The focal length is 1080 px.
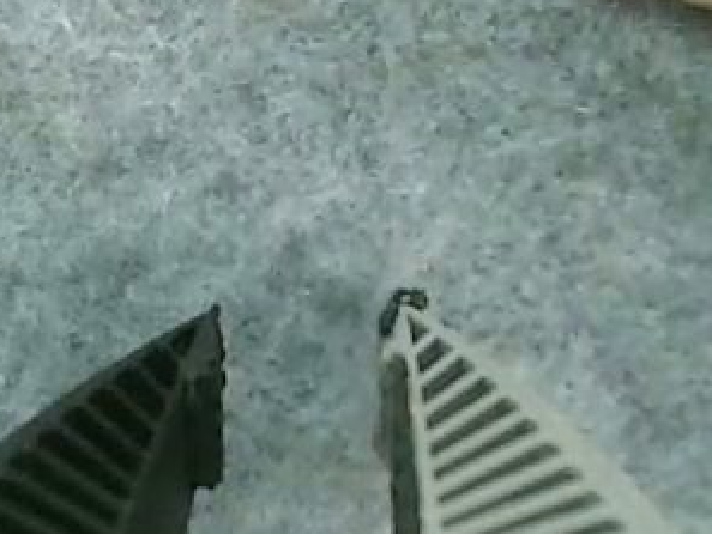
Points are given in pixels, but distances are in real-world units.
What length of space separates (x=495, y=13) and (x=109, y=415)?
0.213ft

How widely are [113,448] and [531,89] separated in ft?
0.210

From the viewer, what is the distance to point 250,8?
5.14 inches

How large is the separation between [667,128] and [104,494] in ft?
0.250

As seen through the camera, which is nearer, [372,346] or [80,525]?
[80,525]

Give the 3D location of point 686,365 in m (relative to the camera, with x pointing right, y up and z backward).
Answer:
(0.037, -0.011, -0.130)

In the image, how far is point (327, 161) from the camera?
0.130m

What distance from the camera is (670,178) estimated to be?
13.0cm

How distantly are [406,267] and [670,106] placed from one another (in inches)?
1.41

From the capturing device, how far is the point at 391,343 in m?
0.118

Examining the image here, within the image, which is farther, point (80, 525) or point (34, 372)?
point (34, 372)

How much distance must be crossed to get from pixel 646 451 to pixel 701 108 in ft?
0.131

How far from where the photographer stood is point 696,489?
13.0 centimetres

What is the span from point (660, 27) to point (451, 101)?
0.026m

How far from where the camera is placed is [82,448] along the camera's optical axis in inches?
4.01

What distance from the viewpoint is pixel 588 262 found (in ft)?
0.426

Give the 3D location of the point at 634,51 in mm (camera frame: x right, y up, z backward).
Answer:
(33, 25, -130)

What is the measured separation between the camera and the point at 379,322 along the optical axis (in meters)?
0.130

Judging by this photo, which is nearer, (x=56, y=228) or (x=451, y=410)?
(x=451, y=410)

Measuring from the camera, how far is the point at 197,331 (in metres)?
0.123

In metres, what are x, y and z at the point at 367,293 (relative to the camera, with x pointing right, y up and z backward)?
(0.001, -0.003, -0.130)
